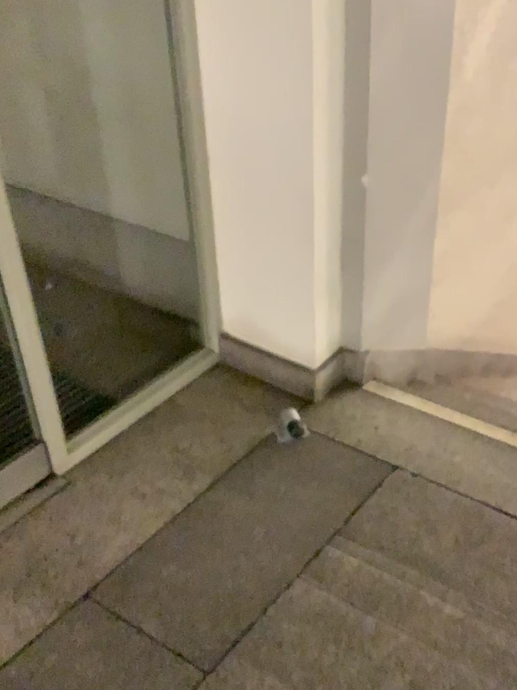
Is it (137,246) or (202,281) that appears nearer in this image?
(202,281)

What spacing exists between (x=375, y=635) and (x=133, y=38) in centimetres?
174

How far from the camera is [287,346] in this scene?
240cm

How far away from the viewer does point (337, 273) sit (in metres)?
2.28

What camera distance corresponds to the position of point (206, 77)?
7.01ft

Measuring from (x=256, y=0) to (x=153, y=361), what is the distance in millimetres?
1134

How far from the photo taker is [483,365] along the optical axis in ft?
11.3

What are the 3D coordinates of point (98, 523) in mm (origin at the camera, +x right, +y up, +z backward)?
(-390, -437, -2027)

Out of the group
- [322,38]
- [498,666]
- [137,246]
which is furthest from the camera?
[137,246]

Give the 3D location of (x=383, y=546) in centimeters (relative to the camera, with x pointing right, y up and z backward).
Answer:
(29, -47, -191)

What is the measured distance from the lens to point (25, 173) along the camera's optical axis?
3036mm

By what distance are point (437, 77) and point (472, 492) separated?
1166 millimetres

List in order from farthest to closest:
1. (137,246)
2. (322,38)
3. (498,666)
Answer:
(137,246) → (322,38) → (498,666)

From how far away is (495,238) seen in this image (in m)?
3.30

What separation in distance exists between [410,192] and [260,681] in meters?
1.45

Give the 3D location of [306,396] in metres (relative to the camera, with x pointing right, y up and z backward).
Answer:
(0.14, -0.15, -2.42)

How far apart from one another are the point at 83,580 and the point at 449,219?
1.75m

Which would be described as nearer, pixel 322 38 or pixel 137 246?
pixel 322 38

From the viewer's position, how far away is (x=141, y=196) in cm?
270

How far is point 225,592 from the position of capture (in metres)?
1.82

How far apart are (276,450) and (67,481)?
1.81 feet

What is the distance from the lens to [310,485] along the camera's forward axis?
6.93ft

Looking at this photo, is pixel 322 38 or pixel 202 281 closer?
pixel 322 38
